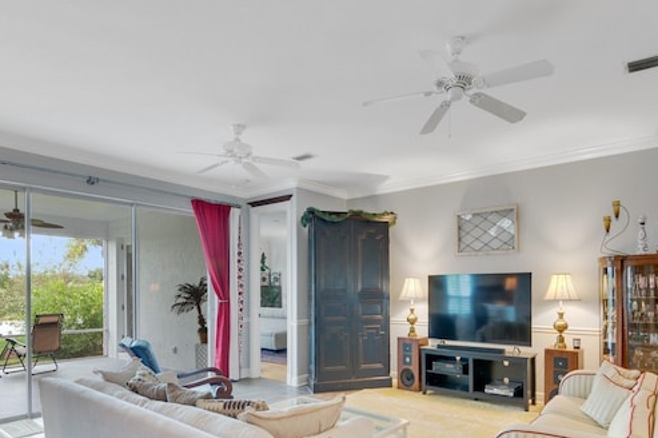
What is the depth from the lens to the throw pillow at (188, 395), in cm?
219.3
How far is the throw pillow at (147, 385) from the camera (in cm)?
231.8
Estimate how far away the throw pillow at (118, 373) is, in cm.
261.3
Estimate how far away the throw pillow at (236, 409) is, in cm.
202.3
